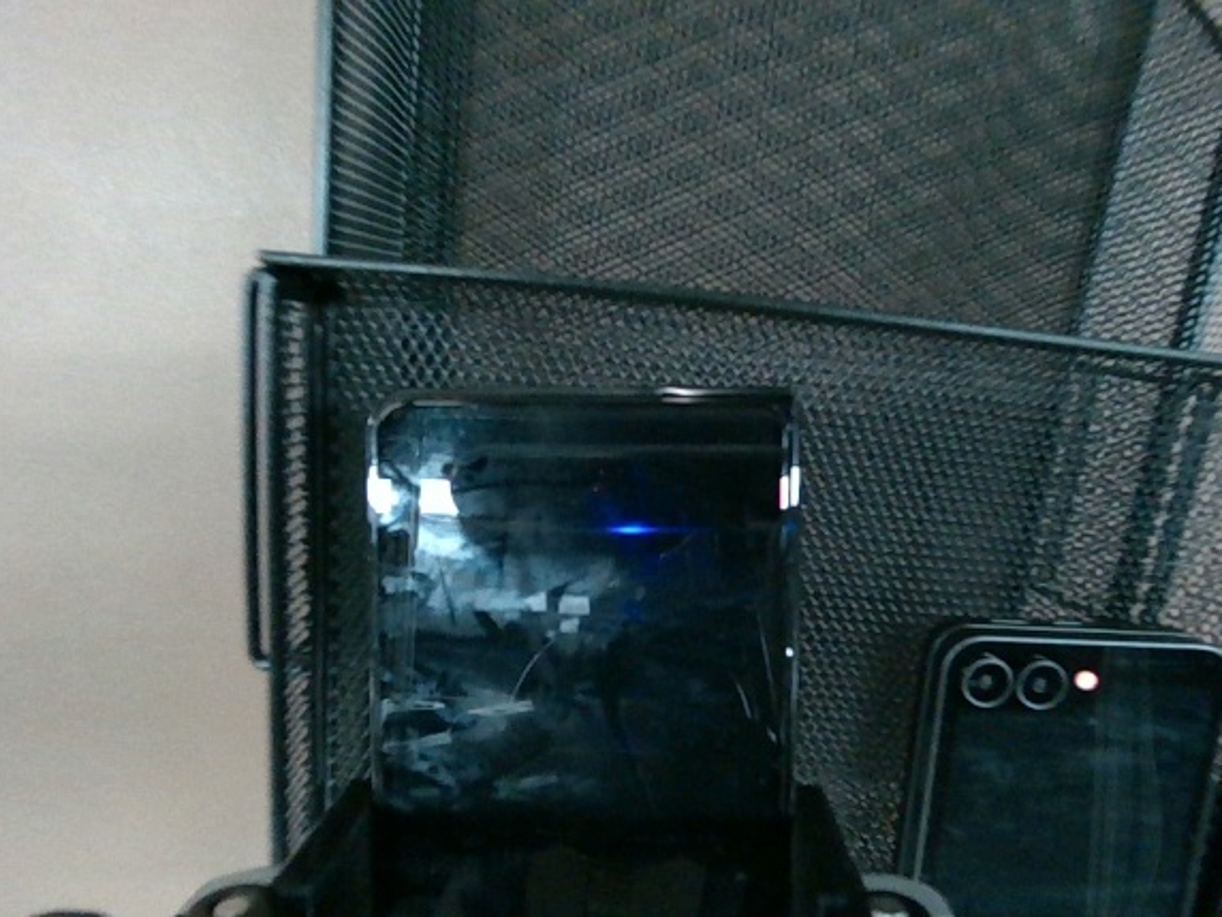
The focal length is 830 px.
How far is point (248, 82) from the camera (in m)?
0.281
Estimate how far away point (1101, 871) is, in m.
0.208
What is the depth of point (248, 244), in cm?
29.2
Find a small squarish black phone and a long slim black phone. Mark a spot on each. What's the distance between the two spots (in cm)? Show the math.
Small squarish black phone: pixel (1064, 781), depth ≈ 20.3 cm
Long slim black phone: pixel (580, 586), depth ≈ 14.5 cm
Offset in the image plane ≈ 12.7 cm
Depth offset = 20.3 - 14.5 = 5.8 cm
Straight-line distance = √(offset in the image plane² + depth offset²) = √(12.7² + 5.8²) = 14.0 cm
